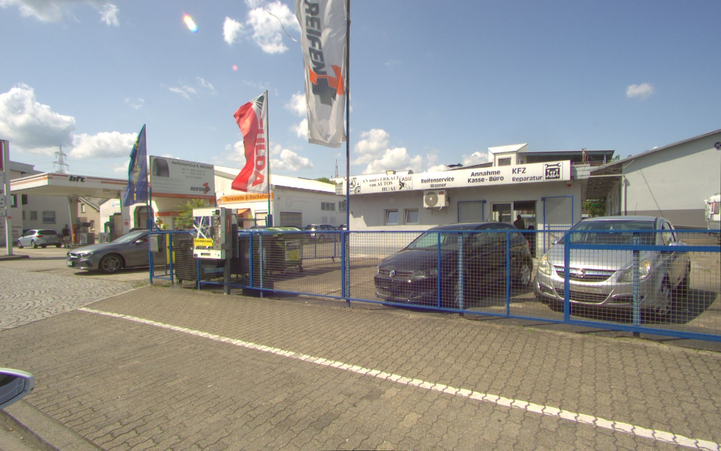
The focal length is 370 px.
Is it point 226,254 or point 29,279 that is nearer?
point 226,254

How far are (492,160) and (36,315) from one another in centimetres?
7773

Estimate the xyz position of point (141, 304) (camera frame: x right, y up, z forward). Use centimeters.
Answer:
(-418, -131, 702)

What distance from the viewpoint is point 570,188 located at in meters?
12.7

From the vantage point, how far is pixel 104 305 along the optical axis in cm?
711

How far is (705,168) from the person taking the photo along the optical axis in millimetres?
25356

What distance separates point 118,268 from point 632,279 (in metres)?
13.7

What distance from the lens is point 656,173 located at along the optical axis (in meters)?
26.7

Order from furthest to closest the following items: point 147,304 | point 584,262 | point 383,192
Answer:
point 383,192
point 147,304
point 584,262

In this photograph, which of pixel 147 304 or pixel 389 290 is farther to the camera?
pixel 147 304

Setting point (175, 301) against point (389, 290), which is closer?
point (389, 290)

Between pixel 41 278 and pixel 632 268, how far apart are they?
14256 mm

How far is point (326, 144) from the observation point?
19.2 feet

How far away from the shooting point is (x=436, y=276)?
6.25 meters

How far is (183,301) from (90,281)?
4.91 m

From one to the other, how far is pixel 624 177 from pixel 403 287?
2937 centimetres

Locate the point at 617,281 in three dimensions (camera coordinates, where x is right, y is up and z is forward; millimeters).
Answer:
(3493, -642, 5024)

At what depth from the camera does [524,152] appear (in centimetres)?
7357

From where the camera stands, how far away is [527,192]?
13.4 meters

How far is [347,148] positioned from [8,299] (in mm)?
7909

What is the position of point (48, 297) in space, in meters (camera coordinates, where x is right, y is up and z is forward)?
(-6.74, -1.34, 7.94)

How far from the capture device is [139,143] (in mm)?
16838

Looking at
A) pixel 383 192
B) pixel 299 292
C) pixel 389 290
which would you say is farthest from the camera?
pixel 383 192
